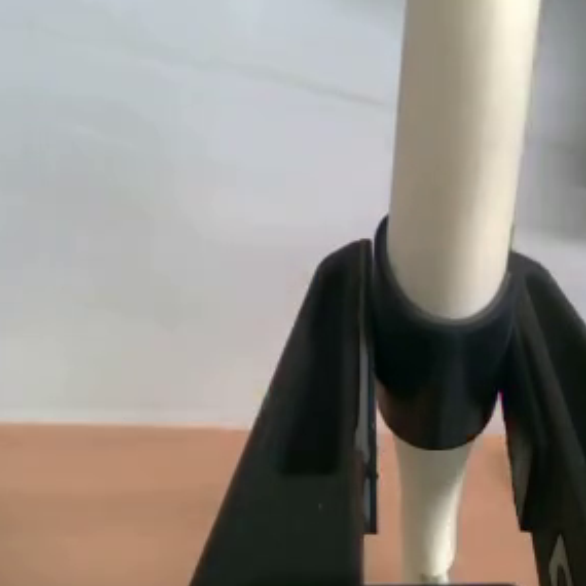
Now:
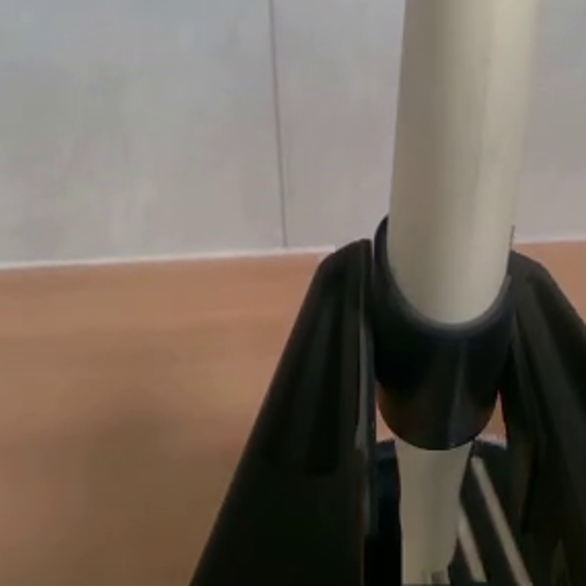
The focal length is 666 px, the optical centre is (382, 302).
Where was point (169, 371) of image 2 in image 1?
[35, 543]
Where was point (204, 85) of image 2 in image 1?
[108, 276]
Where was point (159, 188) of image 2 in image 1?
[42, 356]
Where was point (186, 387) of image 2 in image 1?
[52, 562]
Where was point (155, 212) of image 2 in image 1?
[32, 377]
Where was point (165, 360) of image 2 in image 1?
[31, 532]
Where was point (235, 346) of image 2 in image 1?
[102, 519]
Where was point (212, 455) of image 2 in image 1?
out of view
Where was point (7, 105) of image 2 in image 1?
out of view
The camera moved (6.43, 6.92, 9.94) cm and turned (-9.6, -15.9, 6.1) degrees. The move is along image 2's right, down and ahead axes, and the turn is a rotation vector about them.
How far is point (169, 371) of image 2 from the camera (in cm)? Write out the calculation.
Match in image 1: (35, 543)
Lens distortion: too large to triangulate
Depth ~ 53.6 cm
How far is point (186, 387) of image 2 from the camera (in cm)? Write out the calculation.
Match in image 1: (52, 562)
Lens distortion: too large to triangulate
Depth ~ 52.4 cm
